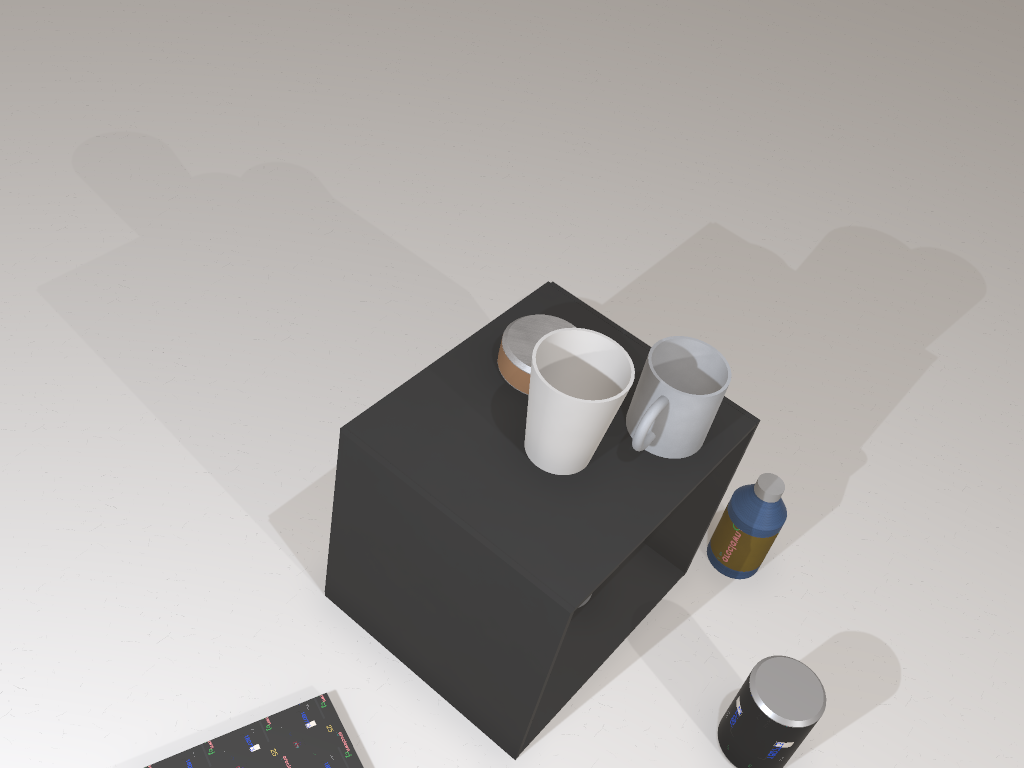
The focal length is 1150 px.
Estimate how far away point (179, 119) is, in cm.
170.3
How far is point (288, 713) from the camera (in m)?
1.078
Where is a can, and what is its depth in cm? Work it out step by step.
Location: (771, 713)
Opposite edges: (737, 693), (804, 738)
Span in the image = √((804 − 737)² + (738 − 693)²) = 81 px
Physical span ≈ 7.2 cm
Depth = focal length × physical span / span in the image = 1150 × 7.2 / 81 = 102.2 cm
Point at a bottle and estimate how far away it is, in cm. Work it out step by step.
Location: (748, 527)
Opposite edges: (724, 512), (775, 537)
Span in the image = √((775 − 724)² + (537 − 512)²) = 57 px
Physical span ≈ 6.0 cm
Depth = focal length × physical span / span in the image = 1150 × 6.0 / 57 = 121.1 cm
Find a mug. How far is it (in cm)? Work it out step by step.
Location: (671, 409)
Opposite edges: (657, 455), (699, 340)
Span in the image = √((699 − 657)² + (455 − 340)²) = 122 px
Physical span ≈ 11.2 cm
Depth = focal length × physical span / span in the image = 1150 × 11.2 / 122 = 105.6 cm
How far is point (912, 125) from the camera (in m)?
2.058
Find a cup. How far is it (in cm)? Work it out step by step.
Location: (567, 419)
Opposite edges: (531, 459), (600, 334)
Span in the image = √((600 − 531)² + (459 − 334)²) = 143 px
Physical span ≈ 12.5 cm
Depth = focal length × physical span / span in the image = 1150 × 12.5 / 143 = 100.5 cm
